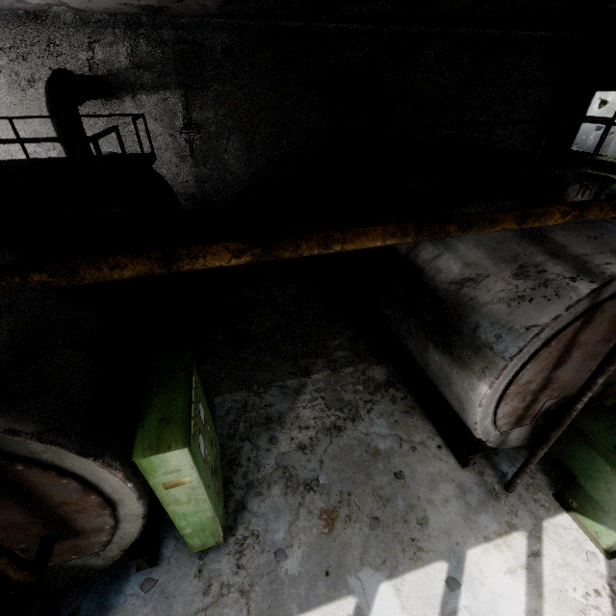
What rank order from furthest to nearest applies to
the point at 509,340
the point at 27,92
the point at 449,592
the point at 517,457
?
the point at 27,92
the point at 517,457
the point at 449,592
the point at 509,340

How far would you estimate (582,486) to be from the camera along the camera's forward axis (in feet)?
14.3

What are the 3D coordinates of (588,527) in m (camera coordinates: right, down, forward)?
(3.99, 3.13, 4.38)

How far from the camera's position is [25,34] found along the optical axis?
347 inches

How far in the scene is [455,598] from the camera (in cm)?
383

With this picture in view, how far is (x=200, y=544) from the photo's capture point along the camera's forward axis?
4125 mm

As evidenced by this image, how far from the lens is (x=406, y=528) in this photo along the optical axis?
4430 millimetres

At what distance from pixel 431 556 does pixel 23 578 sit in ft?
14.7

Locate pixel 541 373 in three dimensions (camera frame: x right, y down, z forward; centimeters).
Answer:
(293, 83, 387)

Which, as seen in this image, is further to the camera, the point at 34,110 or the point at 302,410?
the point at 34,110

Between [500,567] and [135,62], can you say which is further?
[135,62]

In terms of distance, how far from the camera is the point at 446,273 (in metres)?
4.64

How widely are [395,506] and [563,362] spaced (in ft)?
10.2

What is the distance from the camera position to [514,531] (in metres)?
4.39

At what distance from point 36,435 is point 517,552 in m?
5.76

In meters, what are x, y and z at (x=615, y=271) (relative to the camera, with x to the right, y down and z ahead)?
(3.24, -0.38, 3.24)

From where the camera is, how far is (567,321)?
3424 millimetres

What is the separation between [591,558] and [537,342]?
3.25 metres

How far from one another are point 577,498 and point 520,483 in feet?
2.25

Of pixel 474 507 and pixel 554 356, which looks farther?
pixel 474 507

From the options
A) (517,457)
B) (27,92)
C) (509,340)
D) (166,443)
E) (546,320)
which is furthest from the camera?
(27,92)

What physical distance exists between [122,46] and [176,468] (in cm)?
1239

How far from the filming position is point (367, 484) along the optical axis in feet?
16.1
